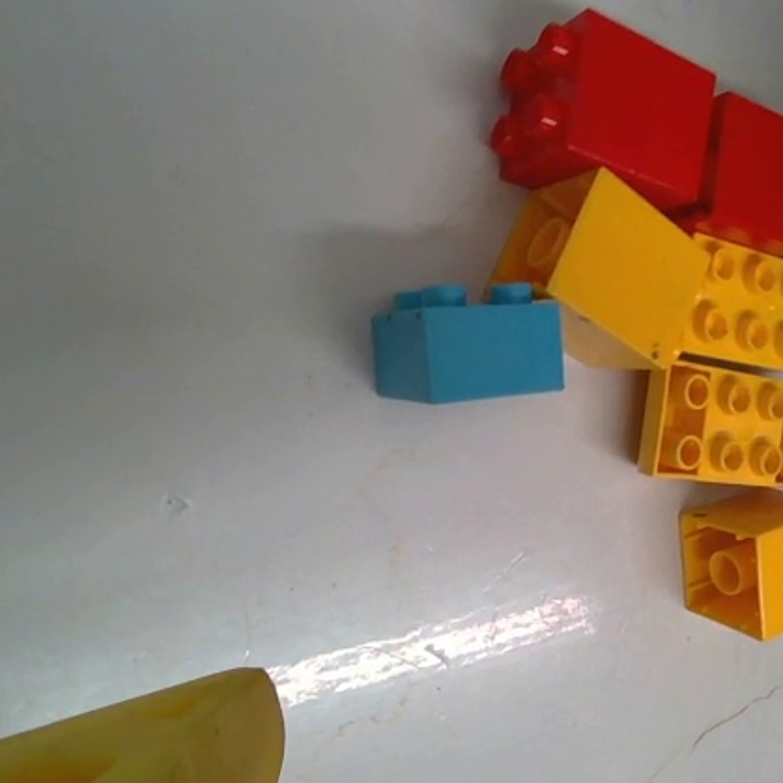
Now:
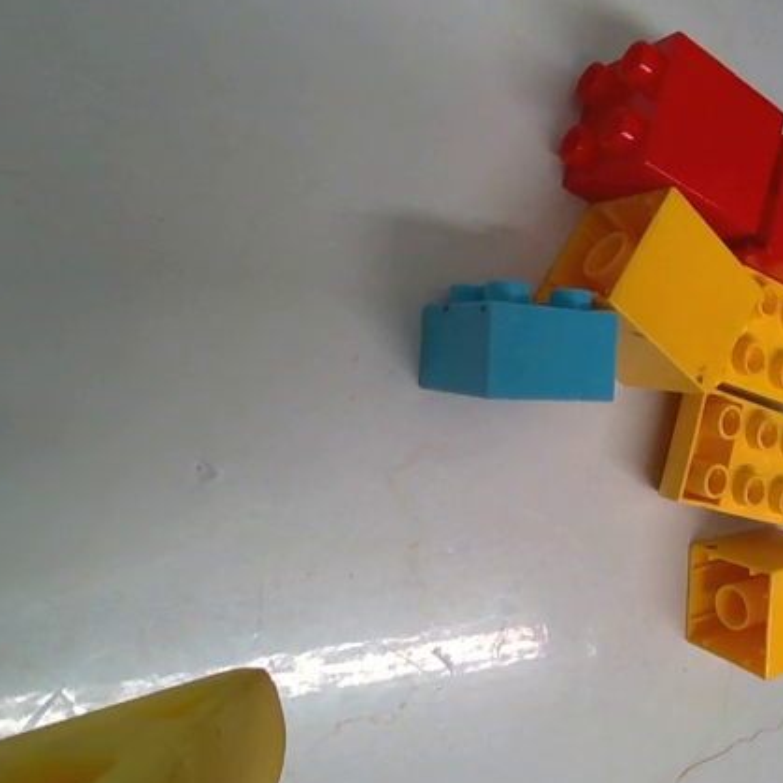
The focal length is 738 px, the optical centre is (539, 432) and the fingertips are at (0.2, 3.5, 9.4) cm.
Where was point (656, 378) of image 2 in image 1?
[616, 358]
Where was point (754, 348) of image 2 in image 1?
[714, 314]
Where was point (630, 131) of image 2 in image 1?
[551, 117]
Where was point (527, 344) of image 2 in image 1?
[467, 345]
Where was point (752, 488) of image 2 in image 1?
[729, 454]
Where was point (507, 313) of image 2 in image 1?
[441, 318]
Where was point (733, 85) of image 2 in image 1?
[653, 53]
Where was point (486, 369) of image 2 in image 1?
[428, 375]
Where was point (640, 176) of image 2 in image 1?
[568, 160]
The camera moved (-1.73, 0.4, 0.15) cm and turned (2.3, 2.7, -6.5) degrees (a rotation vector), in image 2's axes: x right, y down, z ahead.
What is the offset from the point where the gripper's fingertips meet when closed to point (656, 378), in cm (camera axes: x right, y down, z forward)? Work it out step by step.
Same point in image 1: (616, 358)
Lens distortion: small
With the camera's turn undone = (616, 358) rotated by (-2.3, -2.7, 6.5) degrees = (587, 395)
Shift in x = 587 - 656 = -69 px
Pixels from centre = 587 - 539 = 48 px
Depth = (focal length · move right - pixels from centre · move ahead) / shift = (738 · (-1.73) - 48 · 0.15) / (-69) = (-1276.74 - 7.2) / (-69) = -1283.94 / (-69) = 18.6 cm
Right of the camera = (x - centre x) · depth / focal length = (656 - 539) · 18.6 / 738 = 2.9 cm
Down from the camera = (y - centre y) · depth / focal length = (378 - 432) · 18.6 / 738 = -1.4 cm
Offset = (right, down, depth) - fingertips = (2.9, -1.4, 18.6) - (0.2, 3.5, 9.4) = (2.7, -4.9, 9.2) cm
Between the fingers? no
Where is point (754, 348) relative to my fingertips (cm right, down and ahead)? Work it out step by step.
Same point in image 1: (714, 314)
Lens distortion: small
With the camera's turn undone = (714, 314) rotated by (-2.3, -2.7, 6.5) degrees = (687, 363)
Shift in x = 687 - 754 = -67 px
Pixels from centre = 687 - 539 = 148 px
Depth = (focal length · move right - pixels from centre · move ahead) / shift = (738 · (-1.73) - 148 · 0.15) / (-67) = (-1276.74 - 22.2) / (-67) = -1298.94 / (-67) = 19.4 cm
Right of the camera = (x - centre x) · depth / focal length = (754 - 539) · 19.4 / 738 = 5.7 cm
Down from the camera = (y - centre y) · depth / focal length = (348 - 432) · 19.4 / 738 = -2.2 cm
Offset = (right, down, depth) - fingertips = (5.7, -2.2, 19.4) - (0.2, 3.5, 9.4) = (5.5, -5.7, 10.0) cm
Between the fingers? no
